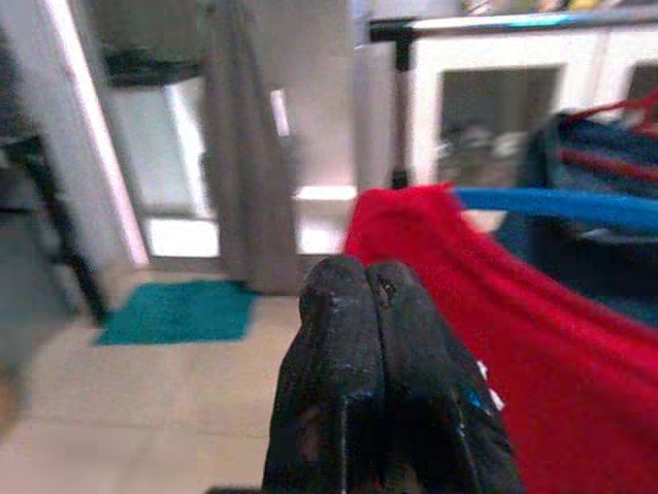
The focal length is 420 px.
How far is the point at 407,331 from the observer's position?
68mm

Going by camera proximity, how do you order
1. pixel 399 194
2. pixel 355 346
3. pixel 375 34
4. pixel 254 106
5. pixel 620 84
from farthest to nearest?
pixel 254 106 → pixel 620 84 → pixel 375 34 → pixel 399 194 → pixel 355 346

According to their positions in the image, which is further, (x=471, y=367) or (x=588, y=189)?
(x=588, y=189)

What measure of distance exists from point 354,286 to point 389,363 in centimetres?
1.7

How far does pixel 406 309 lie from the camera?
0.073 meters

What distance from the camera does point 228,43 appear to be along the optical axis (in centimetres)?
109.4

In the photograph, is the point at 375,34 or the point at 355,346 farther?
the point at 375,34

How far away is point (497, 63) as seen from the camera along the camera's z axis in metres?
0.829

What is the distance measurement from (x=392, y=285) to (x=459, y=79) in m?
0.890

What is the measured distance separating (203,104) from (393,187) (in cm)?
82.3

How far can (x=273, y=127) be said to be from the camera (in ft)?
3.827

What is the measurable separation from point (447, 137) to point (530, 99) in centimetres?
18.5

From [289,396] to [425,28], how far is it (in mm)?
495

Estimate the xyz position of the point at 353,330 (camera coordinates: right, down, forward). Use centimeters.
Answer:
(0.4, 1.3, 6.6)

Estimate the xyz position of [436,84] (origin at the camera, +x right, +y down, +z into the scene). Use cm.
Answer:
(22.3, -33.6, 86.1)

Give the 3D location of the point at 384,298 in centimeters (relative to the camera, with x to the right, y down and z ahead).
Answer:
(1.0, 0.9, 7.7)

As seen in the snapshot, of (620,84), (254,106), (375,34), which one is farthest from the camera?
(254,106)

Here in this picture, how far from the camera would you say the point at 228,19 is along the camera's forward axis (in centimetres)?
107.0

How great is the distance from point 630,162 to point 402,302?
1.883ft

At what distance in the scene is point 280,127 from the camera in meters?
1.186

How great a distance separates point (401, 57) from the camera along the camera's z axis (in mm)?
485

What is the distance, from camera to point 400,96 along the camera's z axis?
1.684 feet

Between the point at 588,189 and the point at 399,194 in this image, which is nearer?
the point at 399,194
